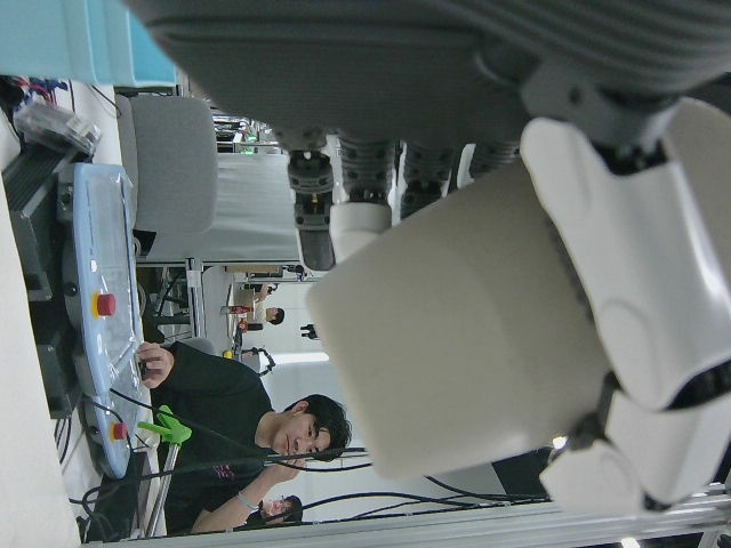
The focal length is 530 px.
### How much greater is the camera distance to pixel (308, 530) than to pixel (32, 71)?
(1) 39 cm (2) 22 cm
2

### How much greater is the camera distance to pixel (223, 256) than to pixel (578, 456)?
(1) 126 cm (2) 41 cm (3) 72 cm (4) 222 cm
4

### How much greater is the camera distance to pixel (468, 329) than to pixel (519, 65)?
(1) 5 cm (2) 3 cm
2

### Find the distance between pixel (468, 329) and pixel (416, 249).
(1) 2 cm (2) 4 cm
1

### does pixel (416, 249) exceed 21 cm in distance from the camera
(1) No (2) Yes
1

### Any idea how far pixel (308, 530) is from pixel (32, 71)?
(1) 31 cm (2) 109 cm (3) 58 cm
3

